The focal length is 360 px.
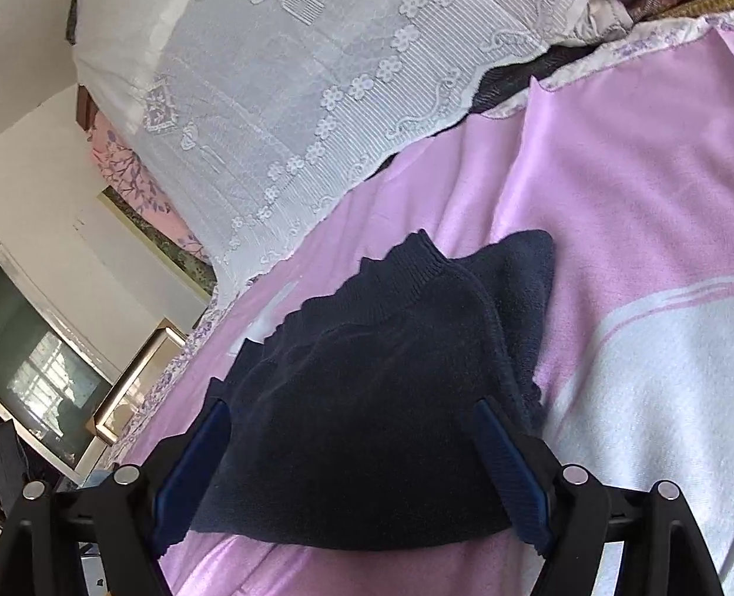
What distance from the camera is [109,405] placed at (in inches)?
49.10

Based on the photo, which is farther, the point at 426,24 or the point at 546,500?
the point at 426,24

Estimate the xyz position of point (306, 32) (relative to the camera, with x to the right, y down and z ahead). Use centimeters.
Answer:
(-10.0, -46.1, 49.7)

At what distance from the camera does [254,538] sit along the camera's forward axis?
16.4 centimetres

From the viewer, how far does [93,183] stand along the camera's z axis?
1.335 meters

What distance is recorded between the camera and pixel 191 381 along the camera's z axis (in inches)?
22.76

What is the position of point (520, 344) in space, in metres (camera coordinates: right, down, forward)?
(0.066, 0.020, 0.145)

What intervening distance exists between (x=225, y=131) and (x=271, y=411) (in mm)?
715

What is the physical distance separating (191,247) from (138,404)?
2.471ft

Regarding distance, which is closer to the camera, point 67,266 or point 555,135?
point 555,135

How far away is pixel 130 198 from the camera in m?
1.367

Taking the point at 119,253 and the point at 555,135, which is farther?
the point at 119,253

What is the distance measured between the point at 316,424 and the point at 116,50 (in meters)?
1.081

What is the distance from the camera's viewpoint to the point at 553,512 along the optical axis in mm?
63

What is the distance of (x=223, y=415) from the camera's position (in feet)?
0.341

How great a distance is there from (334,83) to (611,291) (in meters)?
0.580

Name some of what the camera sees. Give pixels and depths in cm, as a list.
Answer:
- navy sweater [368,434]: 16.2 cm

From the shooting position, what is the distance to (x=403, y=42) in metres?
0.463
